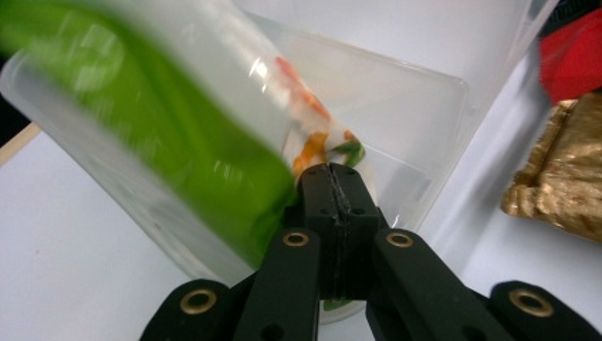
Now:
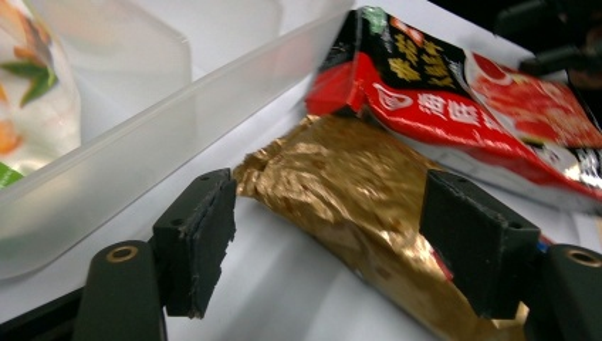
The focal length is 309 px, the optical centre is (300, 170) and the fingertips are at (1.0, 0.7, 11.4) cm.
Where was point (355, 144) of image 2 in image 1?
out of view
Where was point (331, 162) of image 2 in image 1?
out of view
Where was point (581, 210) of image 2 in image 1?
out of view
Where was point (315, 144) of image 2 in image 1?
[595, 142]
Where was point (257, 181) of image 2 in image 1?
[535, 199]
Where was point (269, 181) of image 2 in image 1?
[551, 197]
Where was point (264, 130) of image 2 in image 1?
[497, 127]
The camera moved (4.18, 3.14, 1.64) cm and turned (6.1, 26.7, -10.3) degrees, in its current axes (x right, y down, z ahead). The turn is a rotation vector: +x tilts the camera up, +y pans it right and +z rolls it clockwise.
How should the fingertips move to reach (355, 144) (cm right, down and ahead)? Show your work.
Match in image 1: out of view, so can't triangulate
Depth ≈ 15.0 cm
Right of the camera = (x − centre x) × depth / focal length = (355 − 300) × 15.0 / 309 = 2.7 cm
Down from the camera = (y − centre y) × depth / focal length = (144 − 170) × 15.0 / 309 = -1.3 cm
From the fingertips = (right, down, depth) − fingertips = (2.7, -1.3, 15.0) − (1.0, 0.7, 11.4) = (1.7, -2.0, 3.6) cm
Between the fingers? no
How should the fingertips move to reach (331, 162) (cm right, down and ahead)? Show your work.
Match in image 1: out of view, so can't triangulate
Depth ≈ 13.5 cm
Right of the camera = (x − centre x) × depth / focal length = (331 − 300) × 13.5 / 309 = 1.4 cm
Down from the camera = (y − centre y) × depth / focal length = (162 − 170) × 13.5 / 309 = -0.3 cm
From the fingertips = (right, down, depth) − fingertips = (1.4, -0.3, 13.5) − (1.0, 0.7, 11.4) = (0.4, -1.0, 2.1) cm
Between the fingers? no
